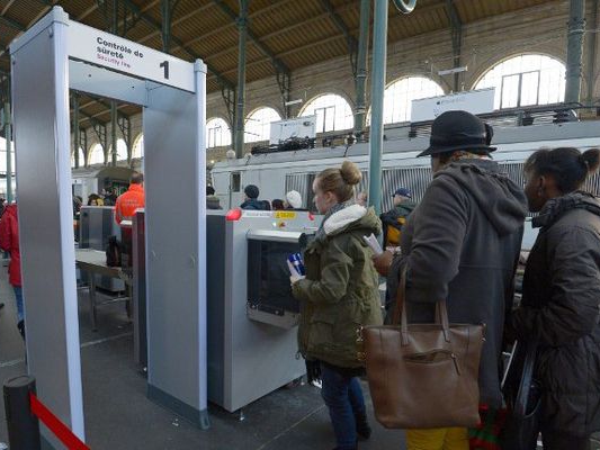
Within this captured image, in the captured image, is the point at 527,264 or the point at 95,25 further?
the point at 95,25

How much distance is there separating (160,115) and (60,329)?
4.84 ft

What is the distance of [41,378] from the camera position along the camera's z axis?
6.57 feet

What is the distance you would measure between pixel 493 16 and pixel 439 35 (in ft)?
5.79

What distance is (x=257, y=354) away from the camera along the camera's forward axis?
2689mm

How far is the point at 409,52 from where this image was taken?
15.0 m

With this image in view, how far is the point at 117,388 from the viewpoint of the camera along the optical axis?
298 centimetres

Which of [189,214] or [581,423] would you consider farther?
[189,214]

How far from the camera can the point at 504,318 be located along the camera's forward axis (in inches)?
56.1

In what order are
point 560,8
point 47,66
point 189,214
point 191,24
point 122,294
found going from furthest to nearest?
point 191,24 > point 560,8 > point 122,294 > point 189,214 > point 47,66

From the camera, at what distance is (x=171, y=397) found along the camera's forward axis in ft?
8.75

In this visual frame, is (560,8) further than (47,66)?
Yes

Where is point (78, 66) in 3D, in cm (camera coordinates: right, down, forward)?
(-131, -94, 224)

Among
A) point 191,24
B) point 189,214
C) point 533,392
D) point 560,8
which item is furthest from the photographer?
point 191,24

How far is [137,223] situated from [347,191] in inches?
74.7

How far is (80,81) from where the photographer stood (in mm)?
2266

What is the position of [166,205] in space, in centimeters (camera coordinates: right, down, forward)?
(-89, -13, 253)

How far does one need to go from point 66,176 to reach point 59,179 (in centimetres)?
4

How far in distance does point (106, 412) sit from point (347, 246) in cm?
213

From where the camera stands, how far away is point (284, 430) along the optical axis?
8.20 feet

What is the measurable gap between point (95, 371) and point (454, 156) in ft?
10.9

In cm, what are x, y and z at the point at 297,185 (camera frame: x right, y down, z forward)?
(-6, -86, 829)

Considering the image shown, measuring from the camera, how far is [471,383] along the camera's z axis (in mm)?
1244
